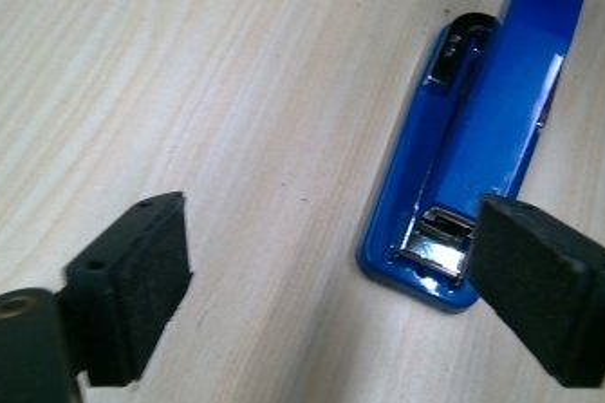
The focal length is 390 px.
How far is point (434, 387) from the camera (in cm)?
14.5
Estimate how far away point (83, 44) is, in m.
0.184
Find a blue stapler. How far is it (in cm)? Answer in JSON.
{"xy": [477, 112], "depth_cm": 13.7}
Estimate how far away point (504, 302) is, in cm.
8.8
